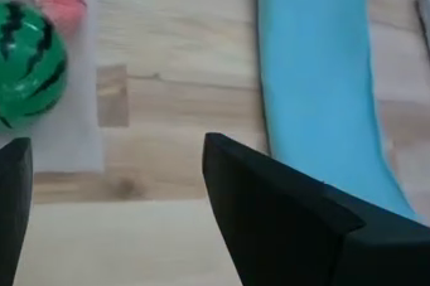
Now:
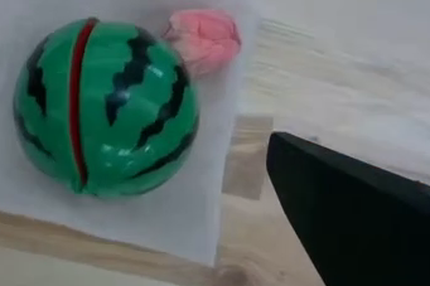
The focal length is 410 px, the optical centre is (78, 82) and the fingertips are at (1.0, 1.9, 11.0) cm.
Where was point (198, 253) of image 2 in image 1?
[89, 162]
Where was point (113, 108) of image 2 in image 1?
[5, 49]
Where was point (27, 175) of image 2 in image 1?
out of view
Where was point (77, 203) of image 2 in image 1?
out of view
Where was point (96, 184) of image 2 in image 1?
[4, 110]
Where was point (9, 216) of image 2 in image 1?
out of view
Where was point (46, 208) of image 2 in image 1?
out of view
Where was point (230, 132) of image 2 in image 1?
[94, 80]
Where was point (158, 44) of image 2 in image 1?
[26, 5]
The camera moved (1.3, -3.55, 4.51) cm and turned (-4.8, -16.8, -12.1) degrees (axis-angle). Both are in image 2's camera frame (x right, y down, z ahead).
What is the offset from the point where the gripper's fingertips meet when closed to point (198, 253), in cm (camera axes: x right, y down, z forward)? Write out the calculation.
Same point in image 1: (89, 162)
Lens distortion: small
Without the rotation = (89, 162) rotated by (4.8, 16.8, 12.1) degrees = (198, 143)
Shift in y = 143 − 253 = -110 px
Pixels from centre = 143 − 82 = 61 px
Depth = (focal length × move down − pixels from centre × move ahead) ÷ shift = (410 × (-3.55) − 61 × 4.51) ÷ (-110) = (-1455.5 − 275.11) ÷ (-110) = -1730.61 ÷ (-110) = 15.7 cm
Right of the camera = (x − centre x) × depth ÷ focal length = (198 − 78) × 15.7 ÷ 410 = 4.6 cm
Down from the camera = (y − centre y) × depth ÷ focal length = (253 − 82) × 15.7 ÷ 410 = 6.5 cm
Offset = (right, down, depth) − fingertips = (4.6, 6.5, 15.7) − (1.0, 1.9, 11.0) = (3.6, 4.6, 4.7) cm
Would closing now pinch that exact spot? no
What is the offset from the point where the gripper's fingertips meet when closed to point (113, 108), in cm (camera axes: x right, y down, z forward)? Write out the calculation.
Same point in image 1: (5, 49)
Lens distortion: small
Without the rotation = (5, 49) rotated by (4.8, 16.8, 12.1) degrees = (138, 12)
Shift in y = 12 − 108 = -96 px
Pixels from centre = 12 − 82 = -70 px
Depth = (focal length × move down − pixels from centre × move ahead) ÷ shift = (410 × (-3.55) − (-70) × 4.51) ÷ (-96) = (-1455.5 − (-315.7)) ÷ (-96) = -1139.8 ÷ (-96) = 11.9 cm
Right of the camera = (x − centre x) × depth ÷ focal length = (113 − 78) × 11.9 ÷ 410 = 1.0 cm
Down from the camera = (y − centre y) × depth ÷ focal length = (108 − 82) × 11.9 ÷ 410 = 0.8 cm
Offset = (right, down, depth) − fingertips = (1.0, 0.8, 11.9) − (1.0, 1.9, 11.0) = (0.0, -1.1, 0.9) cm
Would closing now pinch that exact spot? maybe
